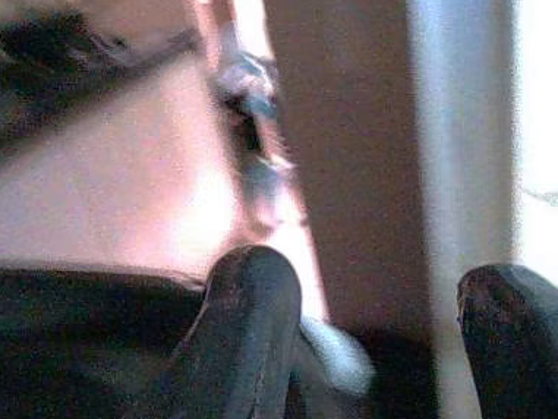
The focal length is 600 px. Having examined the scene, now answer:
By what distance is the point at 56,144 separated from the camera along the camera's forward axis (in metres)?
0.903

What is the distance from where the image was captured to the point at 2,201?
882 mm

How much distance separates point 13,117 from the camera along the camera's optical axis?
893 millimetres

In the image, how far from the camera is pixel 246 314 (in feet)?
0.252

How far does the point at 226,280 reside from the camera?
88 millimetres

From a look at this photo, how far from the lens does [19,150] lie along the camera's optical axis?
0.886 m

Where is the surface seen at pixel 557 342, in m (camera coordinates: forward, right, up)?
(0.070, 0.034, -0.016)

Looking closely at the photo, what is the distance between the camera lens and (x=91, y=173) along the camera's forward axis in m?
0.923

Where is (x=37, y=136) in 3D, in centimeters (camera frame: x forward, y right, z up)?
(89.3, -34.8, 10.4)

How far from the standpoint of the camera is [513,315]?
0.258 ft

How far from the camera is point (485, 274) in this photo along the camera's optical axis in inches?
3.74
